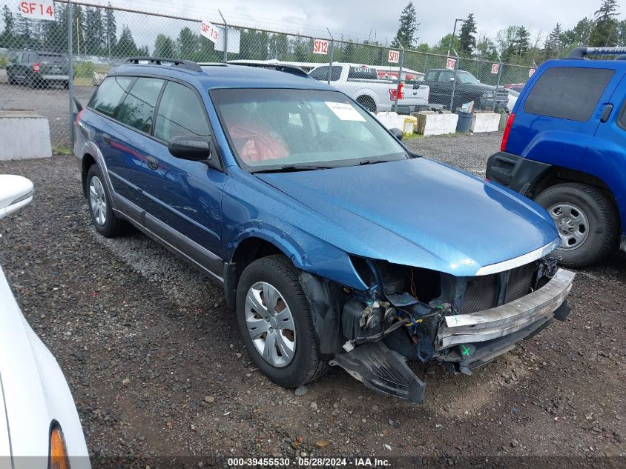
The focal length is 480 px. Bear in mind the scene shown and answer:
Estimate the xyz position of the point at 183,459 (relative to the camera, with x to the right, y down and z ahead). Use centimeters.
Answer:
(-65, 114, 243)

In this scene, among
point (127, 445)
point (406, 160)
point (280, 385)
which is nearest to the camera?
point (127, 445)

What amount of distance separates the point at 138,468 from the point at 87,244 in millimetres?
3075

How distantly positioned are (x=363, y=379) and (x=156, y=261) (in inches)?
109

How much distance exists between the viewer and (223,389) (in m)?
2.94

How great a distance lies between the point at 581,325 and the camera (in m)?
3.96

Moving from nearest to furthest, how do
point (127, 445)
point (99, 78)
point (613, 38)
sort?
point (127, 445) < point (99, 78) < point (613, 38)

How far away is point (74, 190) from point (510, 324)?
19.6ft

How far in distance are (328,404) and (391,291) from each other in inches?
32.7

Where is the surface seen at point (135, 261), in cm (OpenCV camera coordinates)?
(-169, 26, 458)

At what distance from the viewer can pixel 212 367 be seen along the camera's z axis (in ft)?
10.3

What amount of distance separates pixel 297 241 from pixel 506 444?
161 centimetres

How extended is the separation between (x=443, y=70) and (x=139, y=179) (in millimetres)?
16096

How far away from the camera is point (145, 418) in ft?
8.75

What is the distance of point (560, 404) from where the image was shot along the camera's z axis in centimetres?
301

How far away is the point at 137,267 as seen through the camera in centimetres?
448

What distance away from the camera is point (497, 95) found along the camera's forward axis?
58.7 feet

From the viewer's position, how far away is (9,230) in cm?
508

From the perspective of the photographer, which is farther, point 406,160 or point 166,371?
point 406,160

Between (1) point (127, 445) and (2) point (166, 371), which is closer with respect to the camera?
(1) point (127, 445)

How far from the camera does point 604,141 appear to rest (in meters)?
4.58

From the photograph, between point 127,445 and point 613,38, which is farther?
point 613,38

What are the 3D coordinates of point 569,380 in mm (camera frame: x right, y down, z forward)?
(1727, 985, 3245)
